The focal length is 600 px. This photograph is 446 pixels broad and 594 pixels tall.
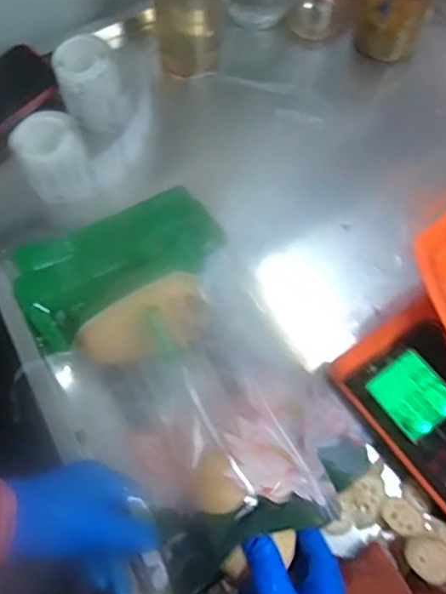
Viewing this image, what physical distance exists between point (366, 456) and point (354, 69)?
18.41 inches

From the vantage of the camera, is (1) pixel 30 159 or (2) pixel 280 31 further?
(2) pixel 280 31

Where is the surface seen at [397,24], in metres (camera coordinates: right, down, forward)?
(0.195, -0.306, 0.662)

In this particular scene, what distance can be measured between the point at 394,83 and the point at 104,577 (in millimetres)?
635

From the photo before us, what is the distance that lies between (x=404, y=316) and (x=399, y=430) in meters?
0.096

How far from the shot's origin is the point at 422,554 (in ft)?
1.649

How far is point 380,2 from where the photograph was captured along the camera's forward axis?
625mm

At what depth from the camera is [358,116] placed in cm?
83.1

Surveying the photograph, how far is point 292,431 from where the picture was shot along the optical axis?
50.5 centimetres

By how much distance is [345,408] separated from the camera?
1.809 feet

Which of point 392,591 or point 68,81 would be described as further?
point 68,81

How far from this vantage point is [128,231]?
607 millimetres

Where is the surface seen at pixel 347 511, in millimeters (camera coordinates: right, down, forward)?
(105, 181, 535)

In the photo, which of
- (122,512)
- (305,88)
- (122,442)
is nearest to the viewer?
(122,512)

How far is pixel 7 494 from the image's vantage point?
433 mm

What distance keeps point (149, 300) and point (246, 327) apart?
11.1cm

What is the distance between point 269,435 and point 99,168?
1.022 feet

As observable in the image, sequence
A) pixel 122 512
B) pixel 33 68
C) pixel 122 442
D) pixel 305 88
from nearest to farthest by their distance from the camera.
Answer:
pixel 122 512
pixel 122 442
pixel 33 68
pixel 305 88

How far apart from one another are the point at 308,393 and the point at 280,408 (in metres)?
0.048

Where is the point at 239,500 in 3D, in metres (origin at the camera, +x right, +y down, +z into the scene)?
(0.011, 0.147, 0.448)

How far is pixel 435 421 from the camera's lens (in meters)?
0.512

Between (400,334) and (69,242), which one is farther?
(69,242)

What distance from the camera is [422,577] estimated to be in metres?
0.494
